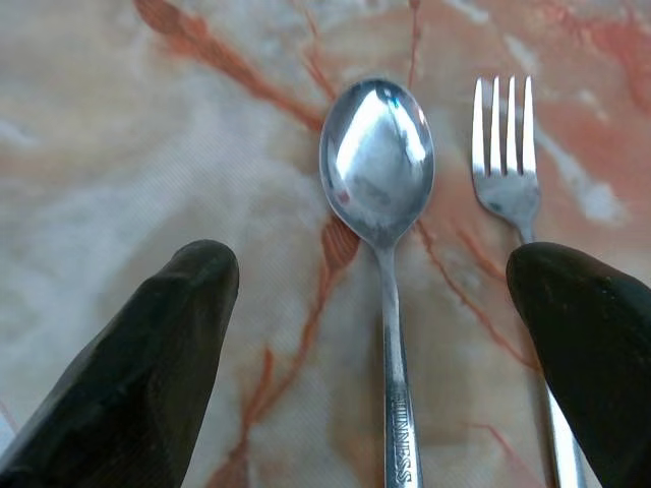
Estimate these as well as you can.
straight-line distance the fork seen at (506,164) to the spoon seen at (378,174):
5cm
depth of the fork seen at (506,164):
15cm
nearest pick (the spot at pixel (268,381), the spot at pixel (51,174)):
the spot at pixel (268,381)
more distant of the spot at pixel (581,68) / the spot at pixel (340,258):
the spot at pixel (581,68)
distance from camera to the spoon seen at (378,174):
14cm
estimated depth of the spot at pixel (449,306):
13cm
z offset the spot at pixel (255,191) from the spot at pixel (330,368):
2cm
